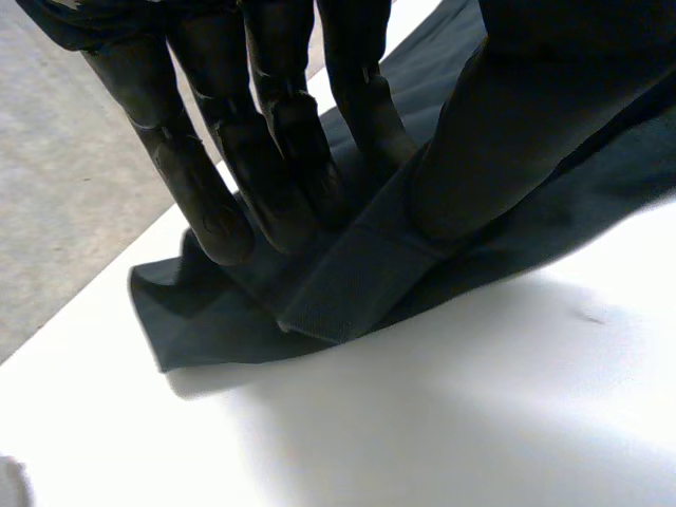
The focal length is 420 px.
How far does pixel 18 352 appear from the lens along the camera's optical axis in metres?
0.404

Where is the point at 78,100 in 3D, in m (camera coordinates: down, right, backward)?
(-0.182, -0.303, -0.478)

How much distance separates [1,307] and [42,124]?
0.204m

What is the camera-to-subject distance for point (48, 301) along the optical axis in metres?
0.458

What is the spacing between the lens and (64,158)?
18.47 inches

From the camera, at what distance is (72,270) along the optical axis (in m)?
0.473

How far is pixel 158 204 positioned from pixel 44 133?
141 mm

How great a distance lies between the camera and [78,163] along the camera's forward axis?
47.8 cm

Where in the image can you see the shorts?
[349, 286]

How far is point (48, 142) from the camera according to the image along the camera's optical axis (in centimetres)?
45.9

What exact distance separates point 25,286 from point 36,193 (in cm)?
10.2

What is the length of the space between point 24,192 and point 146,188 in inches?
4.98

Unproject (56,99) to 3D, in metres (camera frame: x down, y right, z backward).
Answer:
(-0.178, -0.319, -0.464)

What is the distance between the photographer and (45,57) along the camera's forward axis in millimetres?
457

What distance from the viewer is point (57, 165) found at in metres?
0.464
